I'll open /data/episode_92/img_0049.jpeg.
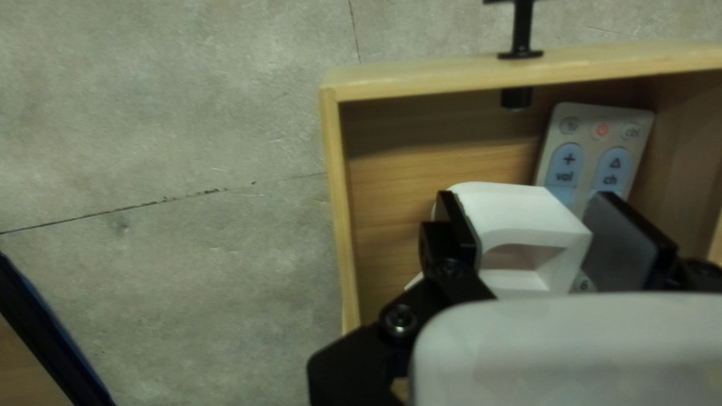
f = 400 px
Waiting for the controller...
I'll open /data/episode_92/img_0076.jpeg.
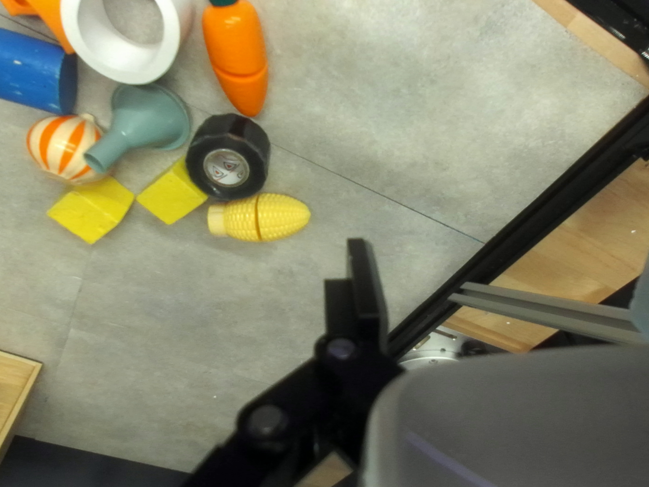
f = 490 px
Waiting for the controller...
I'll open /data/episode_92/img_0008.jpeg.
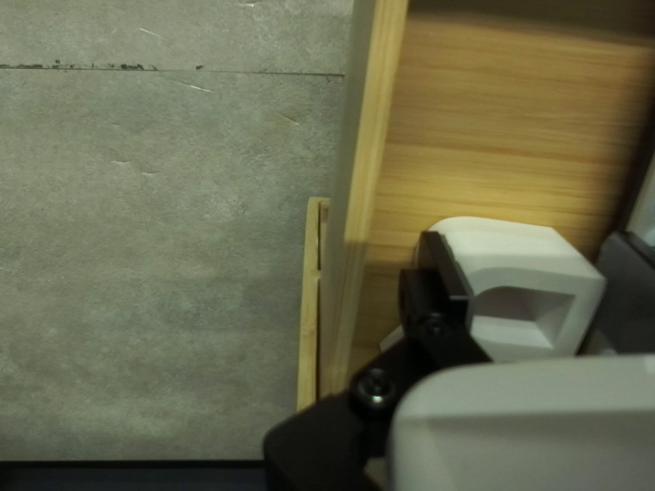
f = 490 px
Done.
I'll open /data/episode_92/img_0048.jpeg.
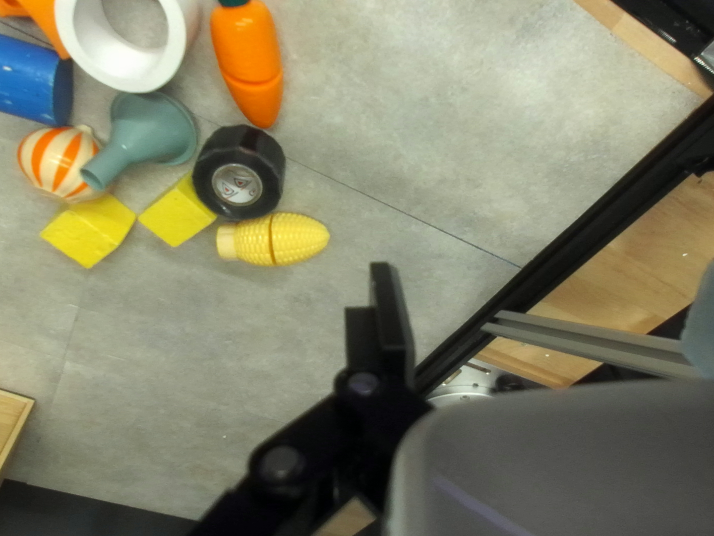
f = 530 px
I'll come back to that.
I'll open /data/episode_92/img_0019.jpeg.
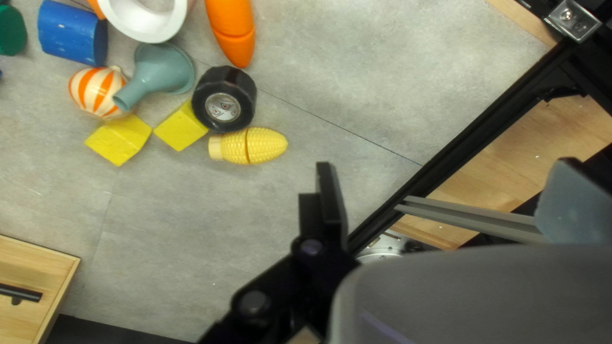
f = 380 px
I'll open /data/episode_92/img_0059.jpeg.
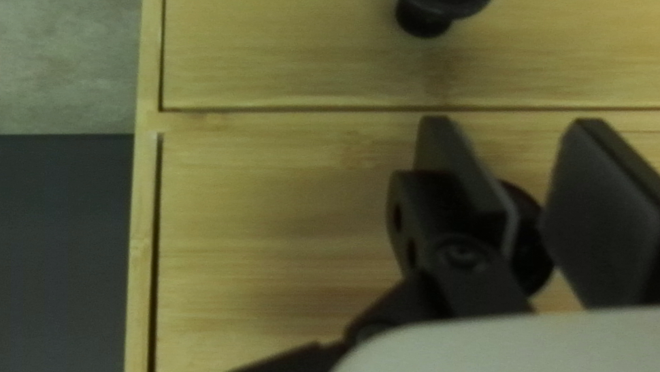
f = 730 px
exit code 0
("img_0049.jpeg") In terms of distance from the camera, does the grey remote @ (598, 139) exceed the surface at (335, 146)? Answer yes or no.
Yes.
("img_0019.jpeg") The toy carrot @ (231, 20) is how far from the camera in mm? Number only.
278
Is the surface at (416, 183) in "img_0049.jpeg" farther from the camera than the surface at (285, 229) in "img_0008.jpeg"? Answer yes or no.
No.
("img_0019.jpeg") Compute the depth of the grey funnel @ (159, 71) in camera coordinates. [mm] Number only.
319
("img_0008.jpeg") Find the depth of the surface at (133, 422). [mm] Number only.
374
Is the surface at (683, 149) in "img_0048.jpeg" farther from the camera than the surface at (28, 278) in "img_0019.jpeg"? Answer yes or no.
No.
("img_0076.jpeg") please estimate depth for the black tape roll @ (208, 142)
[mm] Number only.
324
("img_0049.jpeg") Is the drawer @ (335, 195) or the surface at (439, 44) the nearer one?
drawer @ (335, 195)
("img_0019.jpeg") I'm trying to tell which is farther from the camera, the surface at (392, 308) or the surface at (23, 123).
surface at (23, 123)
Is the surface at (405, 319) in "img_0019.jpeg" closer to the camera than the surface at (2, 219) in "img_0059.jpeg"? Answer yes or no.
Yes.
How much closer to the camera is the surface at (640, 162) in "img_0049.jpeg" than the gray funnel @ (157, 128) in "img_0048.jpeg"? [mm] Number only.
124
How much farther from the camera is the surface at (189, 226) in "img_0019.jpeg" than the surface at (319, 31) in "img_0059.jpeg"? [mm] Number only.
294
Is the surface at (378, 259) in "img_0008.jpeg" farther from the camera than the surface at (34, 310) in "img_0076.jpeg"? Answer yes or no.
No.
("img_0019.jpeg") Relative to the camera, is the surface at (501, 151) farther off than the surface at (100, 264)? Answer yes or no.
No.
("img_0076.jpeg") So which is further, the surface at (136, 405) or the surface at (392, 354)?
surface at (136, 405)
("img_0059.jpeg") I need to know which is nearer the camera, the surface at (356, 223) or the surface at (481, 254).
surface at (481, 254)
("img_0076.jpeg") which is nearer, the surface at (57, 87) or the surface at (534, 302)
surface at (57, 87)
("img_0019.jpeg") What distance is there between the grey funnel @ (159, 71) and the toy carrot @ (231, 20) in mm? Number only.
85
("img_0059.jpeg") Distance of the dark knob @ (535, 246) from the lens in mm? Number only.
182
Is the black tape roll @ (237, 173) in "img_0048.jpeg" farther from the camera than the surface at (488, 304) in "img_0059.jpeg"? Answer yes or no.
Yes.
